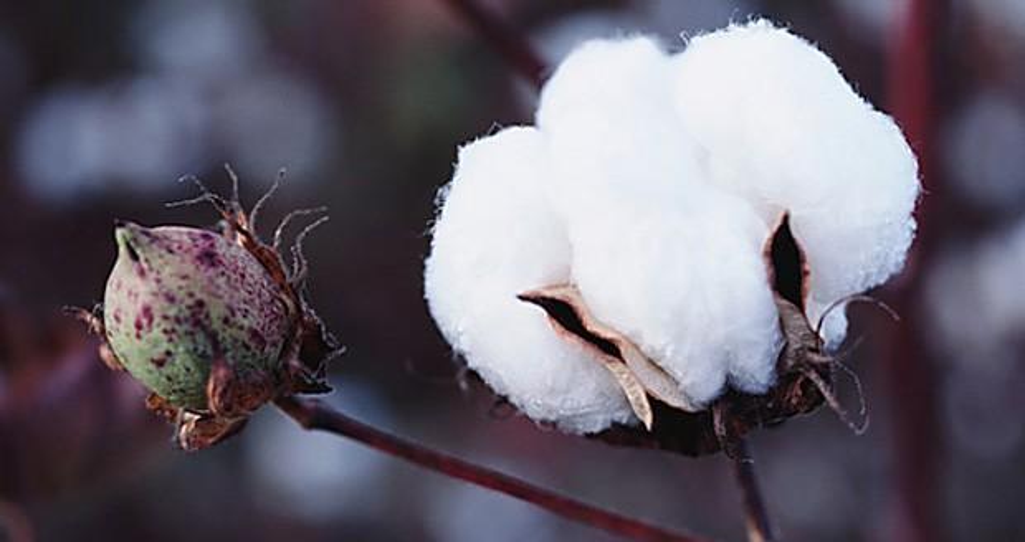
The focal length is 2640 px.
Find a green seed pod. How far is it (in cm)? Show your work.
Location: (194, 313)
Endpoints: (116, 263), (280, 369)
Apparent span = sqrt((280 - 116)^2 + (369 - 263)^2) = 195 px
Real span ≈ 3.3 cm
Depth = focal length * real span / apparent span = 2640 * 3.3 / 195 = 44.7 cm
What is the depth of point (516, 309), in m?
0.454
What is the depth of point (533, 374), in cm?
45.3
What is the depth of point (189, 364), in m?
0.449
